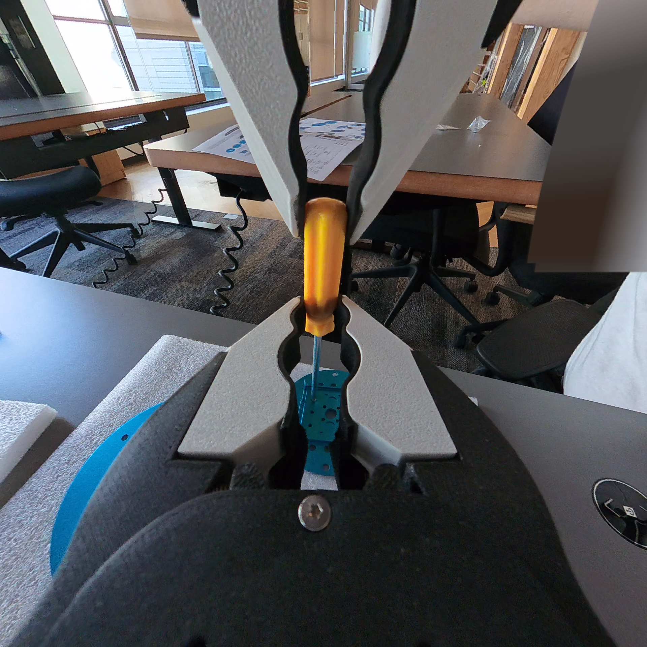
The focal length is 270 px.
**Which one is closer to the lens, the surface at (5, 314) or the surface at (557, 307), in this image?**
the surface at (5, 314)

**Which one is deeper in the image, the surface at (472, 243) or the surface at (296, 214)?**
the surface at (472, 243)

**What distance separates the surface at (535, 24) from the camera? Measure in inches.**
11.3 inches

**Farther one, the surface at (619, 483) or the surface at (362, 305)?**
the surface at (362, 305)

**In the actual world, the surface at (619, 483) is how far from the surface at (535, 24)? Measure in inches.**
17.1 inches

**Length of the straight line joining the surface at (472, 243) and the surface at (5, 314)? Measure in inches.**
43.7 inches

